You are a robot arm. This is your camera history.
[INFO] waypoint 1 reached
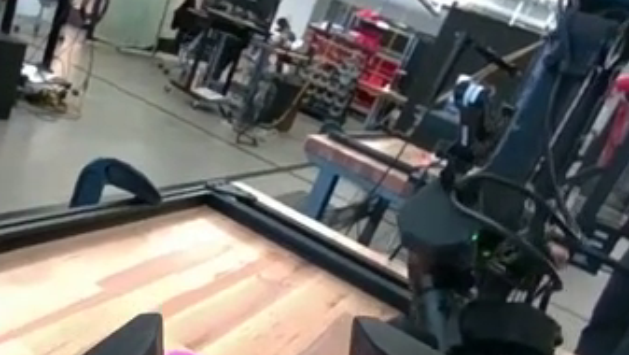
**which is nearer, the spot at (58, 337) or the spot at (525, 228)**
The spot at (58, 337).

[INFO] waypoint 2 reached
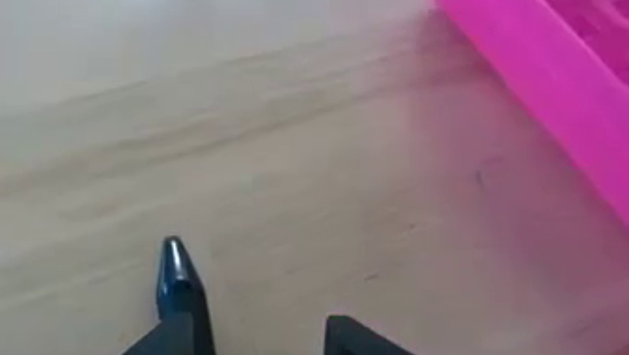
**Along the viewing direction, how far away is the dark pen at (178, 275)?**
About 0.13 m.

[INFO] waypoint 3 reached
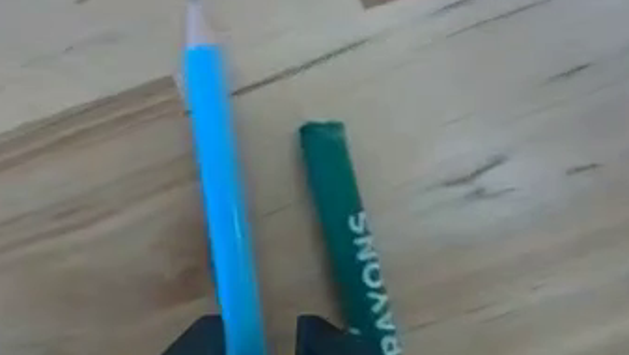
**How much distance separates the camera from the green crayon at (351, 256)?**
About 0.12 m.

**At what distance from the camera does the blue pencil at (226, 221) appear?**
About 0.12 m.

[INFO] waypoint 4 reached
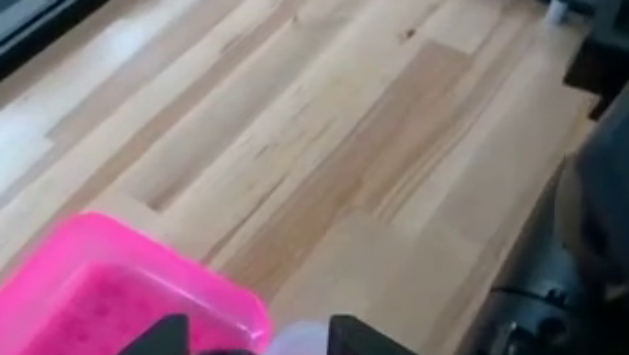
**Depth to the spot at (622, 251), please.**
About 0.12 m.

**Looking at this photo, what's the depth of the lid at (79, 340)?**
About 0.31 m.

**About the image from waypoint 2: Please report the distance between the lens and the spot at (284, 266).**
About 0.14 m.

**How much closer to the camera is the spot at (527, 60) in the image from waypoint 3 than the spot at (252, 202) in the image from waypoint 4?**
0.24 m.

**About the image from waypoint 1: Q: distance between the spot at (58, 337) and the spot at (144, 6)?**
About 5.39 m.

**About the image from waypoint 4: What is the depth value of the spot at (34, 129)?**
About 0.41 m.

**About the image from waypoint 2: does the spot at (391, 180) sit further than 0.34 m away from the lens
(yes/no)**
No.

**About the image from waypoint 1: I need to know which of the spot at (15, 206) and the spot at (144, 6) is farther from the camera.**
The spot at (144, 6).

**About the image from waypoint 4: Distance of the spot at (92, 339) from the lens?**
About 0.31 m.

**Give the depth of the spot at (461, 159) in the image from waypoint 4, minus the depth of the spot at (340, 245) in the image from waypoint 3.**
0.29 m.

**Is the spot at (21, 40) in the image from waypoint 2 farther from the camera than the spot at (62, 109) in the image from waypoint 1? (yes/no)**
No.

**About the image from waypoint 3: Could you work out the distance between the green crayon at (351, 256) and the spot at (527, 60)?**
About 0.06 m.

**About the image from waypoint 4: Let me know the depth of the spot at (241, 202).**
About 0.38 m.

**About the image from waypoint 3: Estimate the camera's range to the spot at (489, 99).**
About 0.14 m.

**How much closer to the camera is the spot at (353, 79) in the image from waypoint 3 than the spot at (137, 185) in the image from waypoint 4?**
0.25 m.

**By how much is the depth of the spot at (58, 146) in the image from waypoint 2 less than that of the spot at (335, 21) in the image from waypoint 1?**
5.34 m.

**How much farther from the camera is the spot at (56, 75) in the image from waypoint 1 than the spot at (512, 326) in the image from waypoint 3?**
4.33 m.

